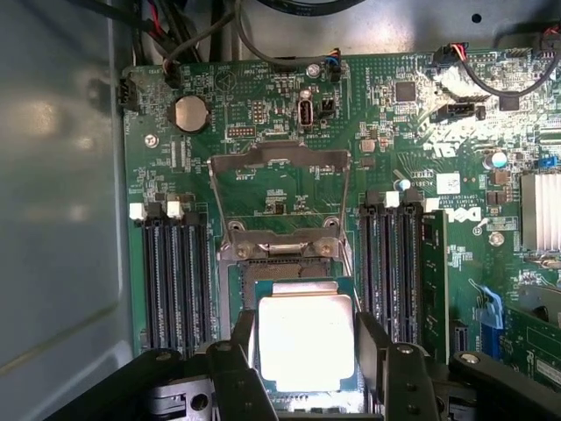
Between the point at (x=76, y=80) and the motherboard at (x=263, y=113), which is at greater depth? the motherboard at (x=263, y=113)
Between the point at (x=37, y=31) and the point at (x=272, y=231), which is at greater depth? the point at (x=272, y=231)
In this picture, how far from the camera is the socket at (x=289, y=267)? 19.4 cm
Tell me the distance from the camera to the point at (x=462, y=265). 19.7 cm
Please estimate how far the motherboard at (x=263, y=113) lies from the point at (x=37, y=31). 10.8 cm
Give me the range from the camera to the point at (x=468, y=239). 19.6 cm
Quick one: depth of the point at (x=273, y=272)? 19.4 cm
